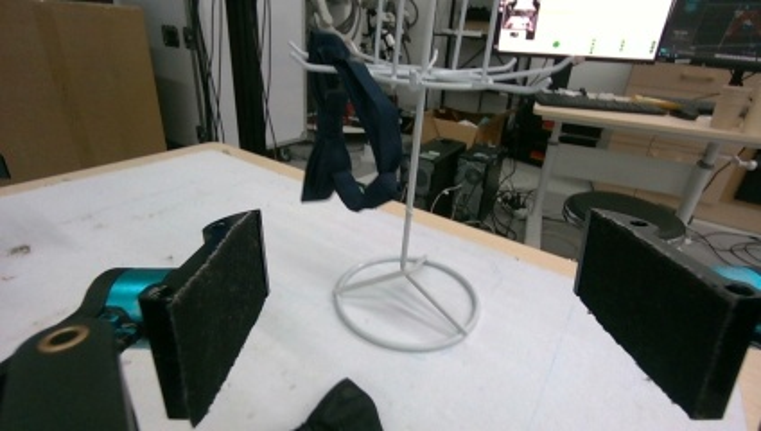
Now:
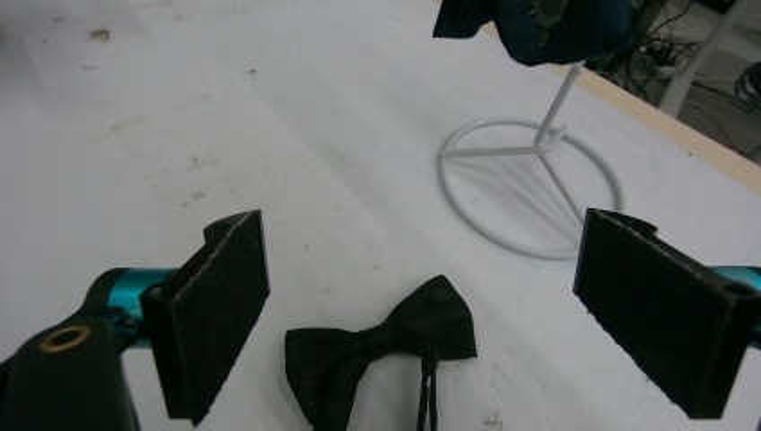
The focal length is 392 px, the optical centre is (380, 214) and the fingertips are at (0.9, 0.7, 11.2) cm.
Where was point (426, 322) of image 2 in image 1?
[338, 416]
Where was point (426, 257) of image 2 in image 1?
[333, 370]
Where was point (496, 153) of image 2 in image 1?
[374, 281]
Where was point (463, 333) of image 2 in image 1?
[370, 418]
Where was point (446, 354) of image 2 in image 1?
out of view
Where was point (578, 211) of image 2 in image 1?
[446, 312]
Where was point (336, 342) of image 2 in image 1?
out of view
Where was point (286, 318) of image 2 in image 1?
out of view
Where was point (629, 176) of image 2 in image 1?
[478, 281]
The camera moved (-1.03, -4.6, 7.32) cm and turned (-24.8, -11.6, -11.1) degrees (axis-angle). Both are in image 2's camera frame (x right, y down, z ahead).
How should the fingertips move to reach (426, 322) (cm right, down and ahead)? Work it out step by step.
In image 1: (338, 416)
Lens distortion: small
Corrected for the turn = (338, 416) rotated by (24.8, 11.6, 11.1) degrees = (400, 228)
Disparity in y = 228 - 322 = -94 px
Pixels from centre = 228 - 214 = 14 px
Depth = (focal length × move down - pixels from centre × move ahead) / disparity = (392 × (-4.6) - 14 × 7.32) / (-94) = (-1803.2 - 102.48) / (-94) = -1905.68 / (-94) = 20.3 cm
Right of the camera = (x - centre x) × depth / focal length = (426 - 380) × 20.3 / 392 = 2.4 cm
Down from the camera = (y - centre y) × depth / focal length = (322 - 214) × 20.3 / 392 = 5.6 cm
Offset = (right, down, depth) - fingertips = (2.4, 5.6, 20.3) - (0.9, 0.7, 11.2) = (1.5, 4.9, 9.1) cm
Between the fingers? no
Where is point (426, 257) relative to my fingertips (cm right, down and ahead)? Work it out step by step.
In image 1: (333, 370)
Lens distortion: small
Corrected for the turn = (333, 370) rotated by (24.8, 11.6, 11.1) degrees = (403, 189)
Disparity in y = 189 - 257 = -68 px
Pixels from centre = 189 - 214 = -25 px
Depth = (focal length × move down - pixels from centre × move ahead) / disparity = (392 × (-4.6) - (-25) × 7.32) / (-68) = (-1803.2 - (-183)) / (-68) = -1620.2 / (-68) = 23.8 cm
Right of the camera = (x - centre x) × depth / focal length = (426 - 380) × 23.8 / 392 = 2.8 cm
Down from the camera = (y - centre y) × depth / focal length = (257 - 214) × 23.8 / 392 = 2.6 cm
Offset = (right, down, depth) - fingertips = (2.8, 2.6, 23.8) - (0.9, 0.7, 11.2) = (1.9, 1.9, 12.6) cm
Between the fingers? no
